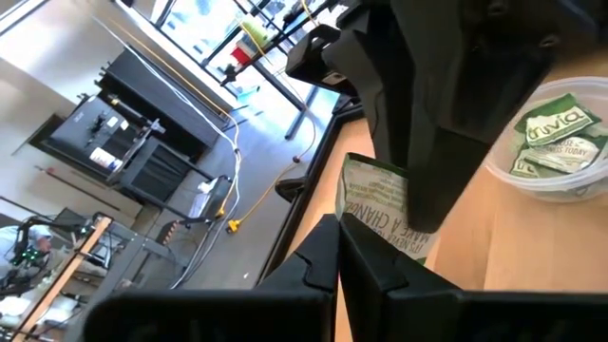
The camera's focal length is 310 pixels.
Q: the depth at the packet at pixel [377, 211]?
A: 11.1 cm
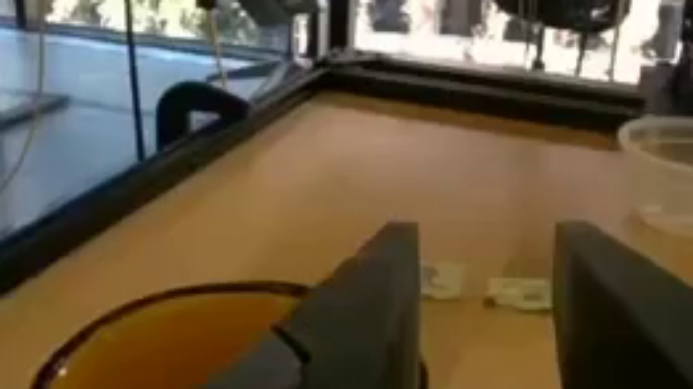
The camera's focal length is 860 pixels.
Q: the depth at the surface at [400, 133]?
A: 73.7 cm
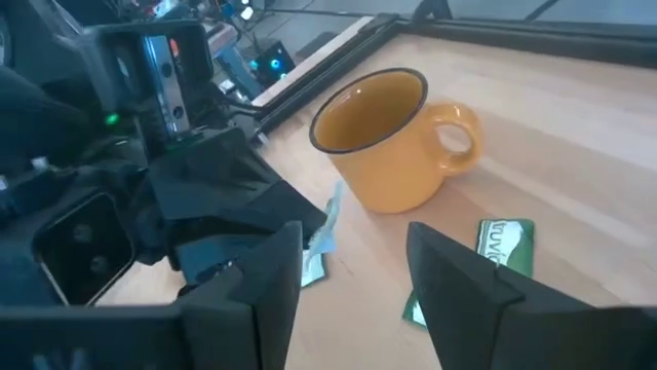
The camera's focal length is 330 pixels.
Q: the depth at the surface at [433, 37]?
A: 52.4 cm
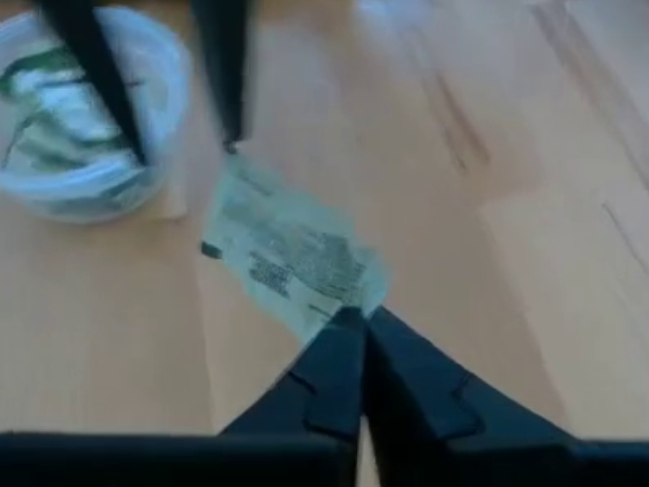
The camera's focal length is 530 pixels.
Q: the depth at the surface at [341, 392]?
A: 7.0 cm
